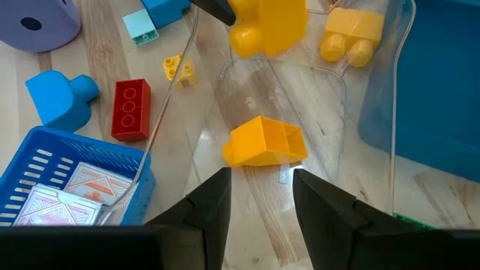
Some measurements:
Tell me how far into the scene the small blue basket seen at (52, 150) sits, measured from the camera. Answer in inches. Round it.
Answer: The distance from the camera to the small blue basket seen at (52, 150) is 9 inches.
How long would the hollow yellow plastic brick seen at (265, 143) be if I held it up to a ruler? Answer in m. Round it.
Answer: Physically, the hollow yellow plastic brick seen at (265, 143) is about 0.08 metres in length.
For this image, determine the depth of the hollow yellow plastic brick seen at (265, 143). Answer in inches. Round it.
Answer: The hollow yellow plastic brick seen at (265, 143) has a depth from the camera of 8 inches.
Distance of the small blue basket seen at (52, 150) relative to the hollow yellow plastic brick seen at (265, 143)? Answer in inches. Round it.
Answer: In the real scene, the hollow yellow plastic brick seen at (265, 143) and the small blue basket seen at (52, 150) are separated by 8 inches, point to point.
